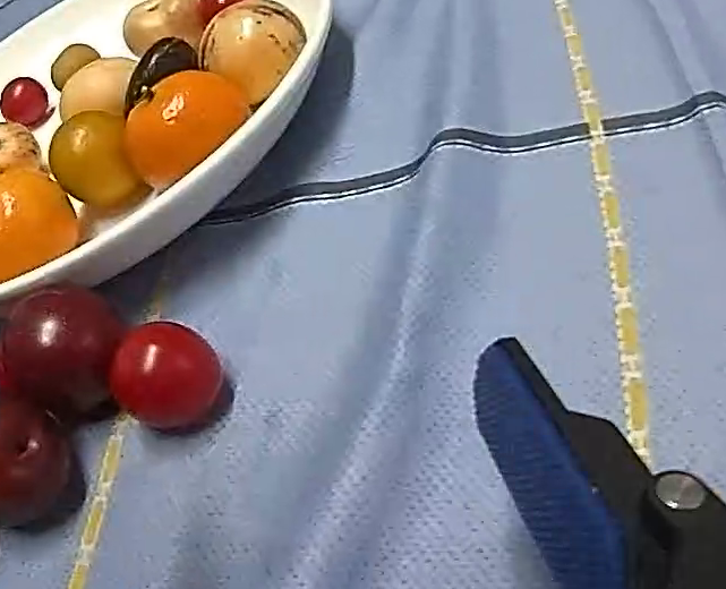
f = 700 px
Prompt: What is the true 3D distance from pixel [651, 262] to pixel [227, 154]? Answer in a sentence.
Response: My estimate is 13.2cm.

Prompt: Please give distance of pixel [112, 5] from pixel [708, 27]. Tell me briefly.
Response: Best guess: 32.4cm.

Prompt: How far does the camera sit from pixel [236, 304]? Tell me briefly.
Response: Maybe 22.3cm.

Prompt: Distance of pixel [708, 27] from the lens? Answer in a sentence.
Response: Pixel [708, 27] sits about 22.5cm away.

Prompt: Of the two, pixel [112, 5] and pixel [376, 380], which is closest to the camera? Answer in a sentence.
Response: The closer one is pixel [376, 380].

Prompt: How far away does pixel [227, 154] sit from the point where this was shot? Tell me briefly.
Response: 21.3cm or so.

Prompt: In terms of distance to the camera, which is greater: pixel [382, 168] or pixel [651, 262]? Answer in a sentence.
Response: Pixel [382, 168] is more distant.

